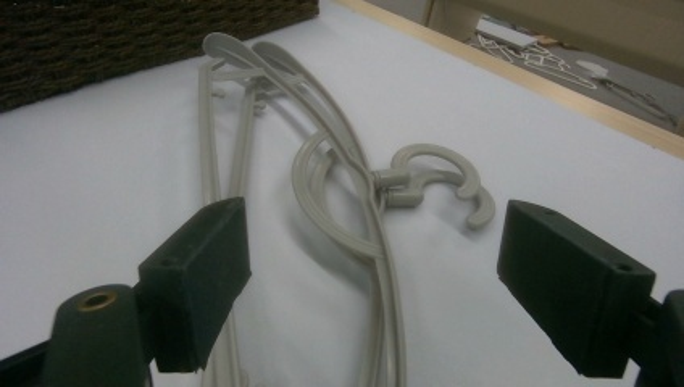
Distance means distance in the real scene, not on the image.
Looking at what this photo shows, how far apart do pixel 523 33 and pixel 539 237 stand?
7.999 feet

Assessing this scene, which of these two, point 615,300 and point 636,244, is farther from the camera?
point 636,244

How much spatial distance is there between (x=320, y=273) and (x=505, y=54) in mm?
2145

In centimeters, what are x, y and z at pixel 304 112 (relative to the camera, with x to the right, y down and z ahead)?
(-3.4, -7.5, 32.3)

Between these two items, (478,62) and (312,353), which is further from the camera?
(478,62)

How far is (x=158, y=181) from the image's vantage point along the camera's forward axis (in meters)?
0.25

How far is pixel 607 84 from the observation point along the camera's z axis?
181.9cm

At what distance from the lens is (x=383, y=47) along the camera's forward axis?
43.1 centimetres

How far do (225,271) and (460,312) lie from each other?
0.532ft

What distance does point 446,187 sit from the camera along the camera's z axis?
0.27m

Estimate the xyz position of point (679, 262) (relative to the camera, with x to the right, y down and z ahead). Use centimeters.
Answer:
(23.5, 4.8, 24.2)

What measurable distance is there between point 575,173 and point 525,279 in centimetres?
26.6

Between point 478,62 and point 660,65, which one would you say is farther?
point 660,65

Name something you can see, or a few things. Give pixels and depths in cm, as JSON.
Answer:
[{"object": "dark woven basket", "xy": [121, 37], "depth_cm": 31.7}, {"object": "white table", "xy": [97, 186], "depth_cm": 24.2}]

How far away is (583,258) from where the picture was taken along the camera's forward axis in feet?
0.23

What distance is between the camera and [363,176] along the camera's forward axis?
25.1 cm

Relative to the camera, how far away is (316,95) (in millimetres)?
343

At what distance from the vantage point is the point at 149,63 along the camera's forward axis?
0.35 meters
